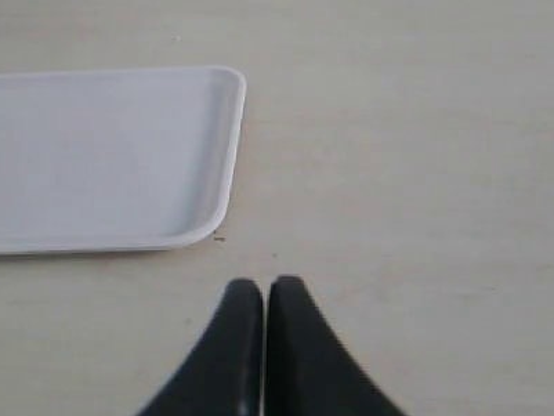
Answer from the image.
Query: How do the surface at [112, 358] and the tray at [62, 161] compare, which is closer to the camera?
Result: the surface at [112, 358]
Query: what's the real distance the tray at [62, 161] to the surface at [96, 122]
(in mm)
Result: 47 mm
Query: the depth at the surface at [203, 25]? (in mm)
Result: 598 mm
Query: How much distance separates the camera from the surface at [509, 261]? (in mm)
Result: 354 mm
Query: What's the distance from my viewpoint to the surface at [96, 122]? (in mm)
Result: 489 mm
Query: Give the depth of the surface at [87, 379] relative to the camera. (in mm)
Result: 325 mm
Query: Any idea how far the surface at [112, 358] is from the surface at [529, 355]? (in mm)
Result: 191 mm
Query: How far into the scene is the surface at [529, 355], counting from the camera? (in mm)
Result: 313 mm
